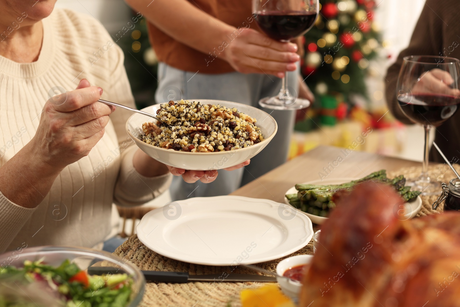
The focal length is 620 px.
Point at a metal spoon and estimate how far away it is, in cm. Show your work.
Pixel: (131, 109)
Opposite edges: (98, 99), (170, 125)
Apparent size = √((170 - 98)² + (125 - 99)²) = 77 px
Actual size ≈ 11.1 cm
Depth = focal length × actual size / apparent size = 620 × 11.1 / 77 = 89.4 cm
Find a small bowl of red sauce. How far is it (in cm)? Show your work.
Pixel: (293, 273)
Opposite edges: (285, 294), (300, 255)
Apparent size = √((300 - 285)² + (294 - 255)²) = 42 px
Actual size ≈ 5.1 cm
Depth = focal length × actual size / apparent size = 620 × 5.1 / 42 = 75.3 cm
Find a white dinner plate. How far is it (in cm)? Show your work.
Pixel: (224, 230)
Opposite edges: (136, 230), (312, 231)
Apparent size = √((312 - 136)² + (231 - 230)²) = 176 px
Actual size ≈ 25.8 cm
Depth = focal length × actual size / apparent size = 620 × 25.8 / 176 = 90.9 cm
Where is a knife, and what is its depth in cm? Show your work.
Pixel: (186, 276)
Opposite edges: (88, 271), (275, 280)
Apparent size = √((275 - 88)² + (280 - 271)²) = 187 px
Actual size ≈ 24.3 cm
Depth = focal length × actual size / apparent size = 620 × 24.3 / 187 = 80.6 cm
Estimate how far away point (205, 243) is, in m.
0.87
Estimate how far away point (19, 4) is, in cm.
99.1
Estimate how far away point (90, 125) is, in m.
0.90
